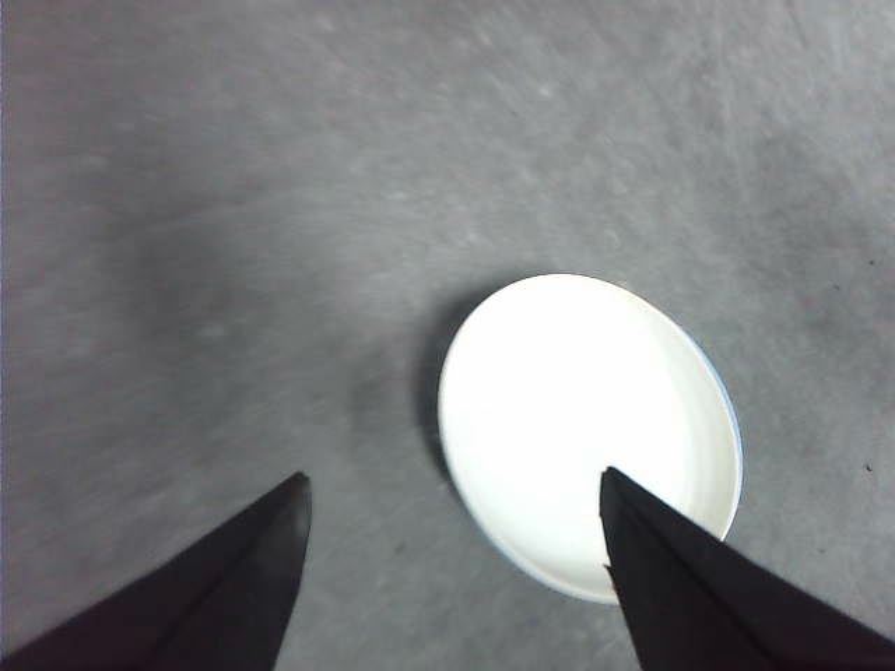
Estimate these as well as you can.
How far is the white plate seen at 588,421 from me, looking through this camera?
419 millimeters
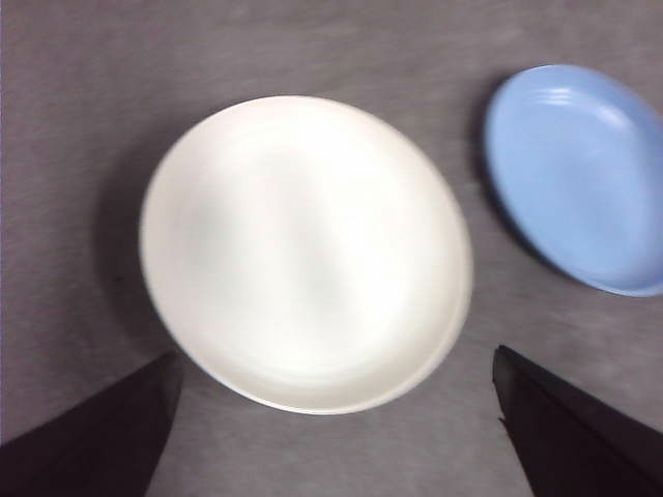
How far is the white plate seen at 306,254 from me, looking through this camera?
308 millimeters
